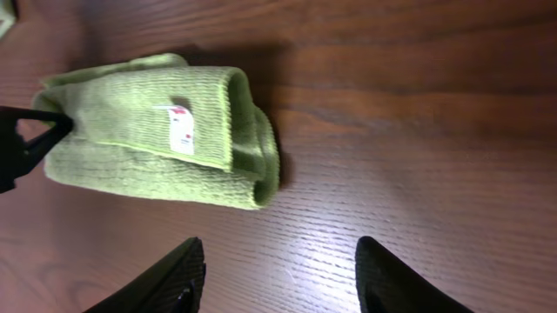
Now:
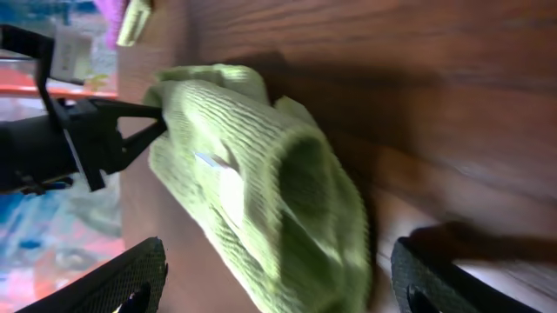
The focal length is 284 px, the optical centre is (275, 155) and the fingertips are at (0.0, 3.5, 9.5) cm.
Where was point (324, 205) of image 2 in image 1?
[249, 119]
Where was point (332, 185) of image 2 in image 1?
[252, 106]
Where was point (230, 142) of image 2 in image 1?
[185, 90]
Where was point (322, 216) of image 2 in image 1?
[248, 127]
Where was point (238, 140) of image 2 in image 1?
[195, 83]
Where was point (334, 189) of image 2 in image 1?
[253, 109]
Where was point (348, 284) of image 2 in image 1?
[267, 168]
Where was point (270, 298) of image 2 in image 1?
[225, 185]
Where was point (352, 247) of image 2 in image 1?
[268, 144]
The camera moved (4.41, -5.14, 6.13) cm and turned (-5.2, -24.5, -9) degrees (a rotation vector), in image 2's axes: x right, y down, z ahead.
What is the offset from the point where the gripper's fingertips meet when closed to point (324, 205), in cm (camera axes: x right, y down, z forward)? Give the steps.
Same point in image 1: (249, 119)
Lens distortion: small
With the camera's turn undone = (249, 119) rotated by (5.2, 24.5, 9) degrees = (383, 95)
Parallax in y = 95 - 205 = -110 px
Pixels from centre = 95 - 155 = -60 px
Depth = (focal length · move down - pixels from centre · move ahead) / parallax = (284 · (-5.14) - (-60) · 6.13) / (-110) = (-1459.76 - (-367.8)) / (-110) = -1091.96 / (-110) = 9.9 cm
Right of the camera = (x - centre x) · depth / focal length = (324 - 275) · 9.9 / 284 = 1.7 cm
Down from the camera = (y - centre y) · depth / focal length = (205 - 155) · 9.9 / 284 = 1.7 cm
From the fingertips = (right, down, depth) - fingertips = (1.7, 1.7, 9.9) - (0.0, 3.5, 9.5) = (1.7, -1.8, 0.4) cm
Would the fingertips close on that exact spot? maybe
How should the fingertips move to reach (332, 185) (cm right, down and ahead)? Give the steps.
Same point in image 1: (252, 106)
Lens distortion: small
With the camera's turn undone = (252, 106) rotated by (5.2, 24.5, 9) degrees = (389, 81)
Parallax in y = 81 - 185 = -104 px
Pixels from centre = 81 - 155 = -74 px
Depth = (focal length · move down - pixels from centre · move ahead) / parallax = (284 · (-5.14) - (-74) · 6.13) / (-104) = (-1459.76 - (-453.62)) / (-104) = -1006.14 / (-104) = 9.7 cm
Right of the camera = (x - centre x) · depth / focal length = (332 - 275) · 9.7 / 284 = 1.9 cm
Down from the camera = (y - centre y) · depth / focal length = (185 - 155) · 9.7 / 284 = 1.0 cm
From the fingertips = (right, down, depth) - fingertips = (1.9, 1.0, 9.7) - (0.0, 3.5, 9.5) = (1.9, -2.5, 0.2) cm
Would the fingertips close on that exact spot? no
